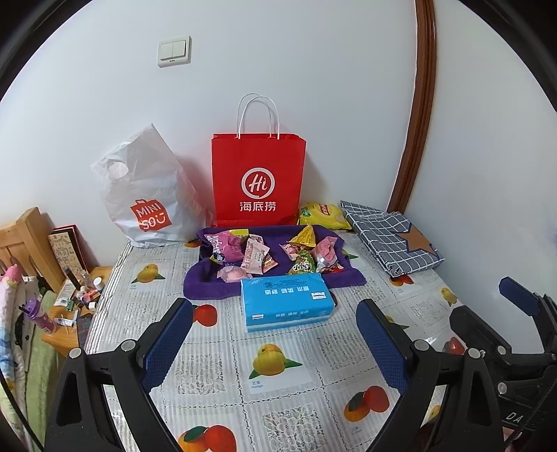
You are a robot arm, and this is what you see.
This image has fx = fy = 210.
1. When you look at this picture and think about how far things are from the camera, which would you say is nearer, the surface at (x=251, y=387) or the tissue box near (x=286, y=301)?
The surface at (x=251, y=387).
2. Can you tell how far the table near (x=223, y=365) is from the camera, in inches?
11.5 in.
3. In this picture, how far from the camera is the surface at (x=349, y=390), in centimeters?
26.3 cm.
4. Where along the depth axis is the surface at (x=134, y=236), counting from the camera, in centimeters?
48.8 cm.
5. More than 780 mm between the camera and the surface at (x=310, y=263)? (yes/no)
No.
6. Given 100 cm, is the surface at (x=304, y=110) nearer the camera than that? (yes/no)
Yes.
